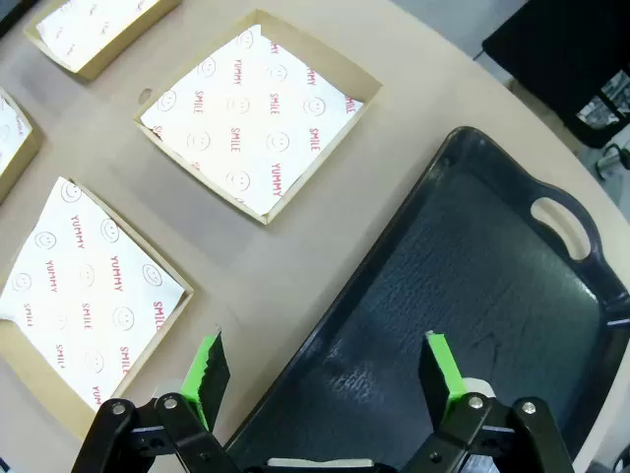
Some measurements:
Q: depth from camera for point (x=522, y=284)
[centimetres] Just the number.
A: 27.1
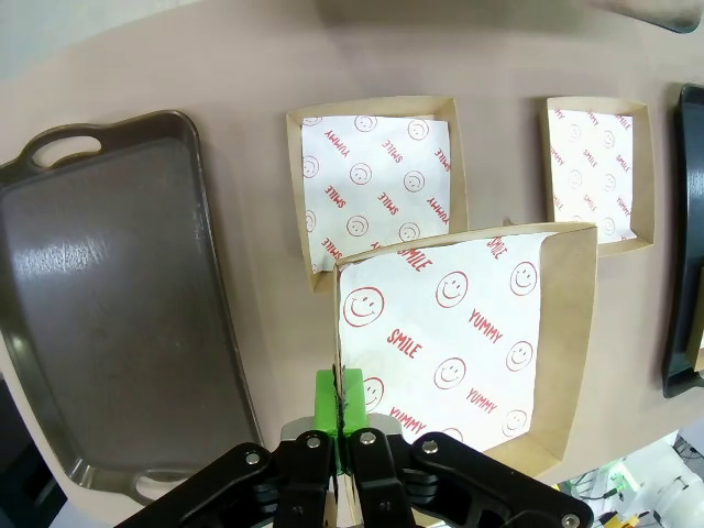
Q: depth from camera for point (x=364, y=442)
[centimetres] Just the number.
A: 10.1
